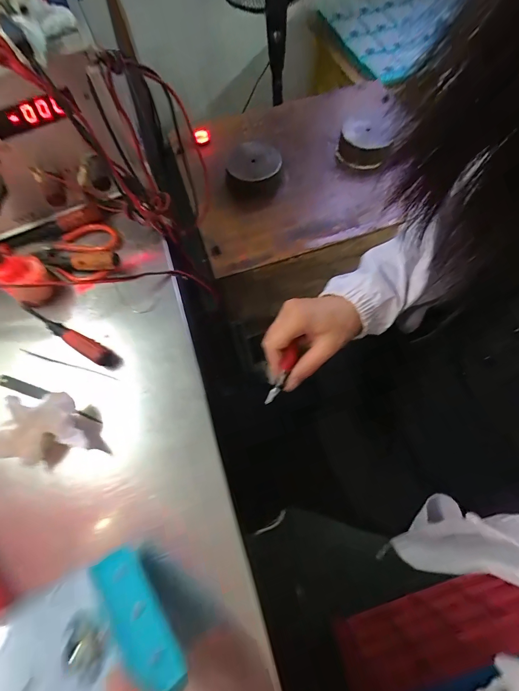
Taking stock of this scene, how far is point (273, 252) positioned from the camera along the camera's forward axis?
51.8 cm

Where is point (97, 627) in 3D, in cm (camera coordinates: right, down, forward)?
(-10.4, 18.1, 21.2)

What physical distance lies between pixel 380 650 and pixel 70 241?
0.956 m

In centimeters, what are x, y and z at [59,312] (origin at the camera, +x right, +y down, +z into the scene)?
(-22.7, -3.8, 37.5)

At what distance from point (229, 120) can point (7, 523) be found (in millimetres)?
696

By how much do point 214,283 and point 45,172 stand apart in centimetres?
24.0

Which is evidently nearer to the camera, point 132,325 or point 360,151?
point 132,325

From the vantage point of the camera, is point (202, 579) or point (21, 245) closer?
point (202, 579)

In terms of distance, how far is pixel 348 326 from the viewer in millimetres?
348

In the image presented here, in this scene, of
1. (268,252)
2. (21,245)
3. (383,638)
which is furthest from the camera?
(383,638)

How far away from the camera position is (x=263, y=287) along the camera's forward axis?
56.6cm

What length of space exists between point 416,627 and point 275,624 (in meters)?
0.325

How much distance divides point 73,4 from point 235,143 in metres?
0.289

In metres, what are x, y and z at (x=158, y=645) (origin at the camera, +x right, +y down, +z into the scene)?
(-0.063, 0.188, 0.206)

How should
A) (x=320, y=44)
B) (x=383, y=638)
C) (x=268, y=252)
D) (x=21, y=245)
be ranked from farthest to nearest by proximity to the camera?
(x=320, y=44)
(x=383, y=638)
(x=268, y=252)
(x=21, y=245)

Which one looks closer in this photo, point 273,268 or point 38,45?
point 38,45

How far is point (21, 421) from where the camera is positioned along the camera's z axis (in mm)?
272

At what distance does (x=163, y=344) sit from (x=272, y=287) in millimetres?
277

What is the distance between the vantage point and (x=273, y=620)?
826mm

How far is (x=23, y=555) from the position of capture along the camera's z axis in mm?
289

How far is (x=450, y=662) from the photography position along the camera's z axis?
2.038ft

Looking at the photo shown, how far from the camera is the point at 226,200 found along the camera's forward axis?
0.551 metres

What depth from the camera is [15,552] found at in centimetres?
28.8
